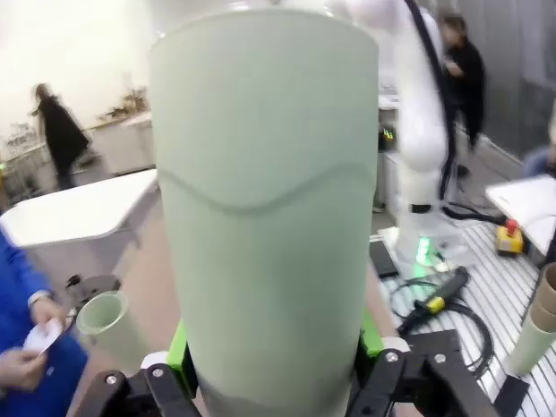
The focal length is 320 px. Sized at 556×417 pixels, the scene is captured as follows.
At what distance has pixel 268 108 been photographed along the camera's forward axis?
0.066 m

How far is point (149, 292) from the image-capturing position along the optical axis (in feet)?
2.220

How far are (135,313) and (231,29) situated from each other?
68.3 cm

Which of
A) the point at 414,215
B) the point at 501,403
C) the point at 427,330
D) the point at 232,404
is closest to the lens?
the point at 232,404

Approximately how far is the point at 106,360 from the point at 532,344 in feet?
2.604

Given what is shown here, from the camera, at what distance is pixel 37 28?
2.783 metres

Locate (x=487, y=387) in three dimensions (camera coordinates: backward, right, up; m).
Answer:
(-0.479, 0.417, -0.357)

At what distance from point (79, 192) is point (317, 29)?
1.742m

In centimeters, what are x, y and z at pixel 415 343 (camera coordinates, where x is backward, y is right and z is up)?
(-60.8, 29.3, -28.6)

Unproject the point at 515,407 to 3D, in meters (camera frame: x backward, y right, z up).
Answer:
(-0.404, 0.446, -0.374)

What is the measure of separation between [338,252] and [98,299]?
1.566ft

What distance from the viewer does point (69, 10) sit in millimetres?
2858

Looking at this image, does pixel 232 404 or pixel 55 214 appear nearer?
pixel 232 404

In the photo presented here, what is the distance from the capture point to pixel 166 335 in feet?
1.847

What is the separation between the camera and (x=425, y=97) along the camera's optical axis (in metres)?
0.615

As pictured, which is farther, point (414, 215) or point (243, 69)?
point (414, 215)

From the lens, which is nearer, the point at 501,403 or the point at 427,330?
the point at 501,403

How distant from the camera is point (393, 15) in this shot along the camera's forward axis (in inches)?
22.38

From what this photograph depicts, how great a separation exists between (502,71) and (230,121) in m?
4.082

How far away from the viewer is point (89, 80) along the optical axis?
3376 millimetres

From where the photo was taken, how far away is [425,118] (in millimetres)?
626

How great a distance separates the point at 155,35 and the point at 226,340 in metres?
4.265

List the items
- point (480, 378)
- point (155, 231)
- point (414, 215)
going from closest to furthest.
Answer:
point (480, 378) < point (414, 215) < point (155, 231)
